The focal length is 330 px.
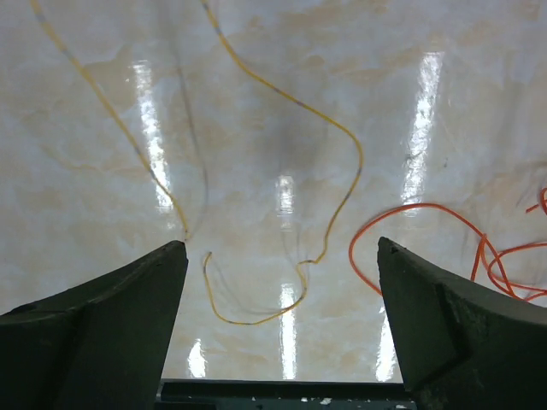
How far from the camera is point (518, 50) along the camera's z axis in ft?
0.562

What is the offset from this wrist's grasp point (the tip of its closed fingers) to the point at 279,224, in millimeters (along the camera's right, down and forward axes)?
(0, -7, 70)

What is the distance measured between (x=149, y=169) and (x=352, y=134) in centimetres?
12.5

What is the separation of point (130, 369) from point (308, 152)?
14.3 centimetres

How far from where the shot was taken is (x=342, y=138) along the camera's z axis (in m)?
0.194

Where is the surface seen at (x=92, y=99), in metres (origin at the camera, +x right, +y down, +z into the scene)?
(-0.106, -0.061, 0.189)

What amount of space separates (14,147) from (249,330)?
0.659 ft

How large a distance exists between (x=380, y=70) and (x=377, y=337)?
0.637 ft

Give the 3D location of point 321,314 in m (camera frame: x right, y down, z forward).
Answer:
(0.033, 0.082, 0.250)

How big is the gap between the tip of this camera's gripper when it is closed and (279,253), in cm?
8.0

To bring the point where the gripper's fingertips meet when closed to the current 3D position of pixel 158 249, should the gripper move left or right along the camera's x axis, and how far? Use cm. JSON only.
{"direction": "left", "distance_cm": 4.7}

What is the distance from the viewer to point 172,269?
0.425 ft

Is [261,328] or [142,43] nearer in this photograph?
[142,43]

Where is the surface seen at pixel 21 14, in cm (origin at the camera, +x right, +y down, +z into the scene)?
(-13.3, -9.9, 17.2)

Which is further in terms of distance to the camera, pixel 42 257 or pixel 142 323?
pixel 42 257

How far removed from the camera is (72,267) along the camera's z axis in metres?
0.240

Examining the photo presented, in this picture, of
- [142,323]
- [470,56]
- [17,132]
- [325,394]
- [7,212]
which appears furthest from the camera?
[325,394]

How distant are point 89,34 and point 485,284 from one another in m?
0.293

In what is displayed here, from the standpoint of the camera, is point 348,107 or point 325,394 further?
point 325,394

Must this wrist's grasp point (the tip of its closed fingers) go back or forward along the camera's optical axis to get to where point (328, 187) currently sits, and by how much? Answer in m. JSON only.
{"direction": "forward", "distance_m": 0.058}

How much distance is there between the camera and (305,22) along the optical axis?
0.556 ft

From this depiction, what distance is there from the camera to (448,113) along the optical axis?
186 millimetres

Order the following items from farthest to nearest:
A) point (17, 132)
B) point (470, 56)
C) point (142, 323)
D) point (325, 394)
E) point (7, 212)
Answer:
point (325, 394) > point (7, 212) > point (17, 132) > point (470, 56) > point (142, 323)

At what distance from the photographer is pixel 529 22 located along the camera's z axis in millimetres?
166

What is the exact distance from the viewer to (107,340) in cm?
8.3

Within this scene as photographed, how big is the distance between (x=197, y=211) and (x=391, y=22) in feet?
0.507

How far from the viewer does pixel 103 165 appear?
0.206 metres
